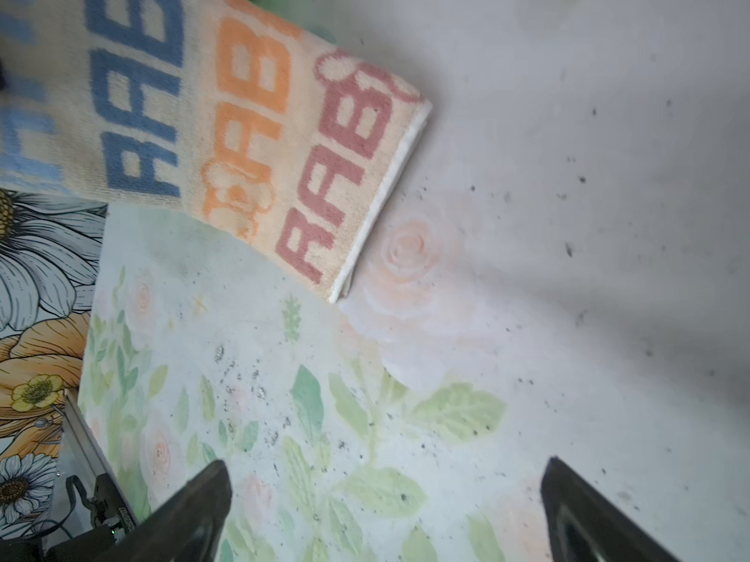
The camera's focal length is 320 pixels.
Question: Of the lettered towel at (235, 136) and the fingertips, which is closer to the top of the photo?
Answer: the lettered towel at (235, 136)

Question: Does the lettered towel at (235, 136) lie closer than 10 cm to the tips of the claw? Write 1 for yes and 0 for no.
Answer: 0

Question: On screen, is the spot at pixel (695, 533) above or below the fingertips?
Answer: below

